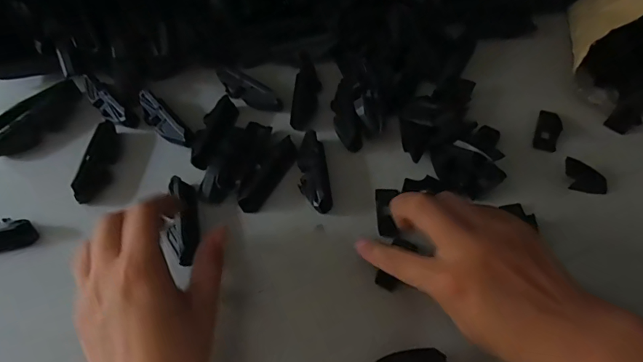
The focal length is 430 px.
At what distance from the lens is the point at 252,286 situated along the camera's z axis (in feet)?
1.060

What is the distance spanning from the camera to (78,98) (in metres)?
0.410

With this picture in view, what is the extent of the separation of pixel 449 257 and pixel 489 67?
9.76 inches

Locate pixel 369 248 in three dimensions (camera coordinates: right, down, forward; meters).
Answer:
(0.033, 0.046, 0.299)

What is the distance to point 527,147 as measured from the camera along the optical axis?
1.223ft

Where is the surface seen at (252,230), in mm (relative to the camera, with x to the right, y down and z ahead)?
(-54, 38, 341)

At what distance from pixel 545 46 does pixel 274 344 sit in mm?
388

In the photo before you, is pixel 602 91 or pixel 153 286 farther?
pixel 602 91

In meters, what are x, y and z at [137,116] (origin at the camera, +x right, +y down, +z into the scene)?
(-0.169, -0.059, 0.400)

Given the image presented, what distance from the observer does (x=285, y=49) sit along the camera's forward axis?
41.5 cm

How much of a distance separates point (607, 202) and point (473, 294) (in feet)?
0.607

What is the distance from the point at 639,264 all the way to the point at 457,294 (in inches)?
7.15

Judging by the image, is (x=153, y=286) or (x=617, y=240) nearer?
(x=153, y=286)

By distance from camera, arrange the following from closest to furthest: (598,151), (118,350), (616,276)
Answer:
(118,350)
(616,276)
(598,151)

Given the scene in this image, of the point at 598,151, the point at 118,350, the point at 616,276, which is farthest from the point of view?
the point at 598,151

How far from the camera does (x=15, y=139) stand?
374 millimetres

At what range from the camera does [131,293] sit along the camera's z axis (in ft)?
0.751

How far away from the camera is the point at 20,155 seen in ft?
1.245

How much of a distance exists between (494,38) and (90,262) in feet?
1.328

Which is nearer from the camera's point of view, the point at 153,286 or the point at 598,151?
the point at 153,286

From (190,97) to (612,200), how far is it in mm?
376

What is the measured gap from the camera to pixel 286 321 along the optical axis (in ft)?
1.039

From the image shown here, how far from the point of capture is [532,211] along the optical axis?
344mm
